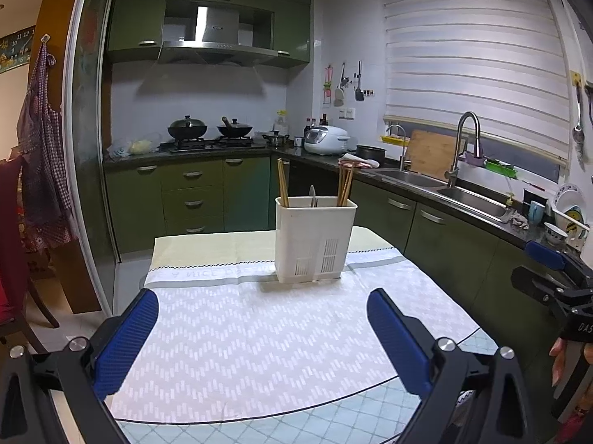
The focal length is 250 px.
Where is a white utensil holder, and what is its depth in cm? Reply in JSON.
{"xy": [315, 239], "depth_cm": 44.8}
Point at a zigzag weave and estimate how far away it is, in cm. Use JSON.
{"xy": [248, 346], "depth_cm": 33.6}
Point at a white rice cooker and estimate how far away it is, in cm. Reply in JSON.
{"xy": [325, 140], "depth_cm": 165.0}
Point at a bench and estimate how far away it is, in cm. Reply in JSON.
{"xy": [224, 415], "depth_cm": 22.7}
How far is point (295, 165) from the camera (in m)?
1.716
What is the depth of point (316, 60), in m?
1.971
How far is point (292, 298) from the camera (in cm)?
44.1
